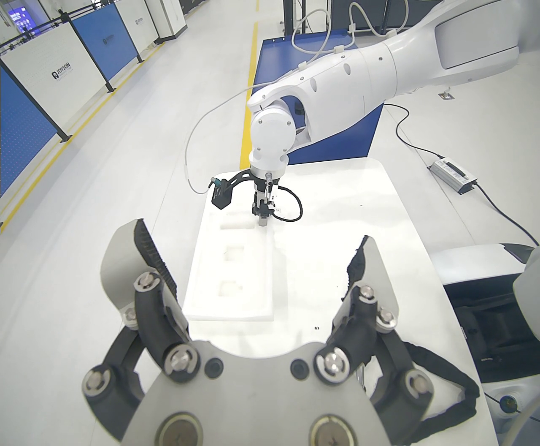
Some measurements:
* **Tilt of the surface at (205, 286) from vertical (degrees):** 83 deg
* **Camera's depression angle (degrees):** 53 deg
